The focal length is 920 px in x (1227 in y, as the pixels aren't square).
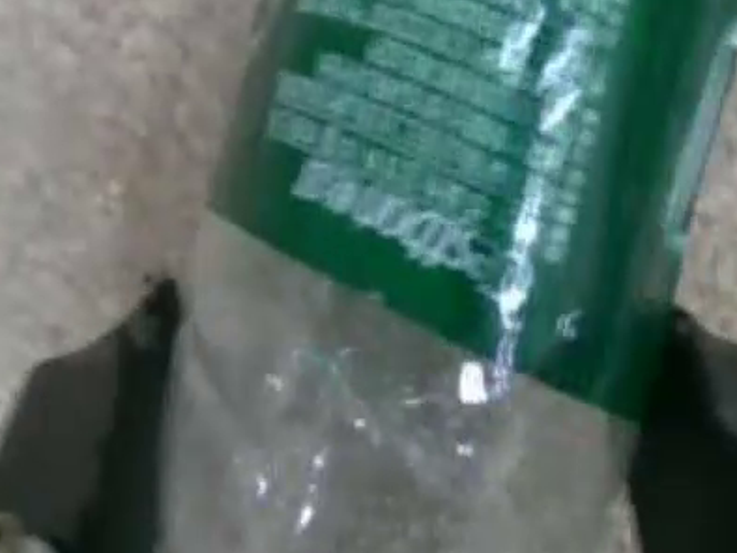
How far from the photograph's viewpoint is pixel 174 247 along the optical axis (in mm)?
138

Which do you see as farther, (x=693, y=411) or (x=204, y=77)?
(x=204, y=77)

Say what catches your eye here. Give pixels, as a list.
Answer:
- clear bottle [451,247]

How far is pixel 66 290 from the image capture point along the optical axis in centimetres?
13.7

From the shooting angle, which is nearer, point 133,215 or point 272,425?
point 272,425

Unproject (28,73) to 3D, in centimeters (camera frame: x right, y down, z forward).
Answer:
(-5.2, -2.3, 13.6)

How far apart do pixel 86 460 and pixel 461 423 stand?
0.135ft

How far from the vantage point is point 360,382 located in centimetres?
10.2

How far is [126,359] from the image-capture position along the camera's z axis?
0.347 ft

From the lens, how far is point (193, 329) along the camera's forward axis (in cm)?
11.5

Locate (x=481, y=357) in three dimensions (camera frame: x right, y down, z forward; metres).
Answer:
(0.012, 0.007, 0.103)

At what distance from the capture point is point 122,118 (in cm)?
13.7

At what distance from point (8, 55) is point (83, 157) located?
0.052 feet

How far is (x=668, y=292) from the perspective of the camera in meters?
0.120

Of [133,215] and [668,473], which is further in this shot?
[133,215]

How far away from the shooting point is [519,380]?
4.13 inches
